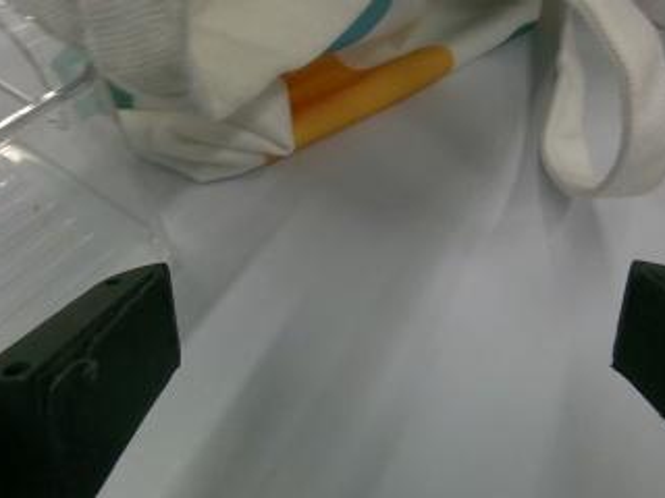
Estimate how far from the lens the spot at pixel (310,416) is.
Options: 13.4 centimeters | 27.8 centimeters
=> 13.4 centimeters
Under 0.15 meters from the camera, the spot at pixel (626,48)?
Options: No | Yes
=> Yes
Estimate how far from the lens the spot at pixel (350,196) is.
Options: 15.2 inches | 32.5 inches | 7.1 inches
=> 7.1 inches
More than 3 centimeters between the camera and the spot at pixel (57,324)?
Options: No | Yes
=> Yes
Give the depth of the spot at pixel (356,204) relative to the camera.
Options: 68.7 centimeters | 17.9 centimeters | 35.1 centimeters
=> 17.9 centimeters
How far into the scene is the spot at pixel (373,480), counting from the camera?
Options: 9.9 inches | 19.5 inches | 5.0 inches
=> 5.0 inches
